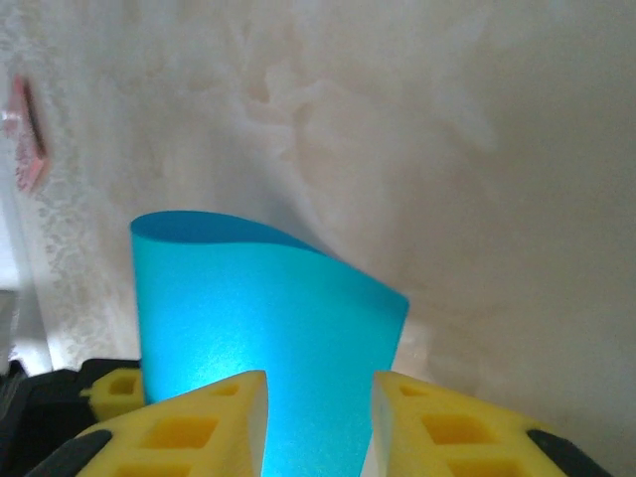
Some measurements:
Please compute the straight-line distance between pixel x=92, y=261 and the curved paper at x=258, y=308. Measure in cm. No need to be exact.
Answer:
25
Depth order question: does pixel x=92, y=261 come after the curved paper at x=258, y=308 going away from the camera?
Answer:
Yes.
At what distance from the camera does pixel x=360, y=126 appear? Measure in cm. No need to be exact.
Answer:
10
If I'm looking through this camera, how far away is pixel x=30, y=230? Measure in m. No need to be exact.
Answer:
0.49
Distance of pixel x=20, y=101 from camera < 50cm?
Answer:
Yes.
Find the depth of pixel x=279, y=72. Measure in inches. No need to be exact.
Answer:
4
